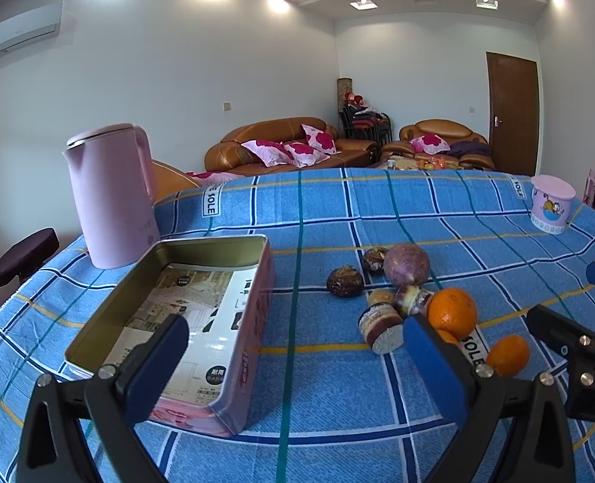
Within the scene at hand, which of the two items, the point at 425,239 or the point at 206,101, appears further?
the point at 206,101

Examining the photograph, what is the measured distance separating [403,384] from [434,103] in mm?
4287

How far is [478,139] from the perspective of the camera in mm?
2757

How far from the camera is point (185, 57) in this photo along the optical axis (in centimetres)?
186.2

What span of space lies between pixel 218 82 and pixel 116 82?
3.601 feet

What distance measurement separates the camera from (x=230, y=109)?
2461 mm

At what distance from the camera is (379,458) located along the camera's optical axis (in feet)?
0.36

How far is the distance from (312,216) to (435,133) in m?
3.59

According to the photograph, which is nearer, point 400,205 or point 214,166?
point 400,205

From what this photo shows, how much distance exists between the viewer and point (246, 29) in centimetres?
225.7

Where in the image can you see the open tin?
[175,313]

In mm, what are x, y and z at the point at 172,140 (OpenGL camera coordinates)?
(-1143, 928, -2056)

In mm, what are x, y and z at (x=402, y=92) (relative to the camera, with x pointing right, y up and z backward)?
(1677, 2377, -3396)

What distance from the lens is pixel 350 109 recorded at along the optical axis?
3577 mm

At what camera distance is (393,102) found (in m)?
3.56

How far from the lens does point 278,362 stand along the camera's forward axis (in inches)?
7.43

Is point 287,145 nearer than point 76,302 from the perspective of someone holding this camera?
No

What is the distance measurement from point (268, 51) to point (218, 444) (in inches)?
139.74
